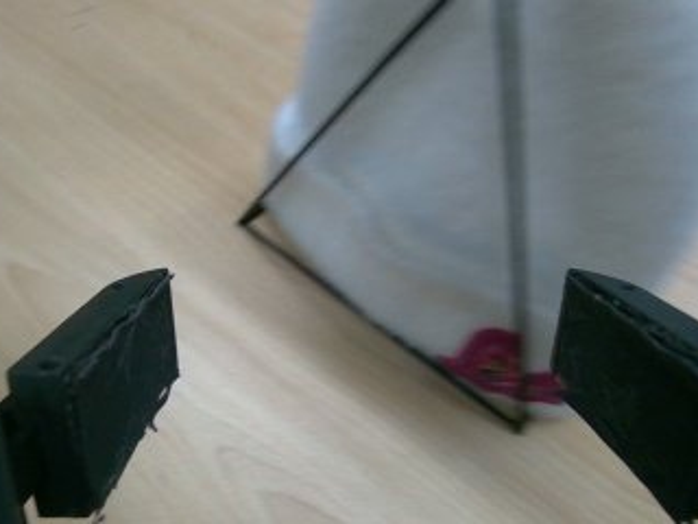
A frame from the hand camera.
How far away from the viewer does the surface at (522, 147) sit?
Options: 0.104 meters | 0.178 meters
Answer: 0.178 meters
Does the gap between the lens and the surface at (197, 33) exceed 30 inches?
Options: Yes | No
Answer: No
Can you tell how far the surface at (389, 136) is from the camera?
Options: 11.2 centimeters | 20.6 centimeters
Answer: 20.6 centimeters
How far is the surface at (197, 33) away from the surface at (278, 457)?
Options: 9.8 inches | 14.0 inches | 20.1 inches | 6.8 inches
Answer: 14.0 inches
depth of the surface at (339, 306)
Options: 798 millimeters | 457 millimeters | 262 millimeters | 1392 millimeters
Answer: 262 millimeters
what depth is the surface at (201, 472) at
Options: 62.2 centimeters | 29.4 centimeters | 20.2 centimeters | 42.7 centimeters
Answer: 20.2 centimeters
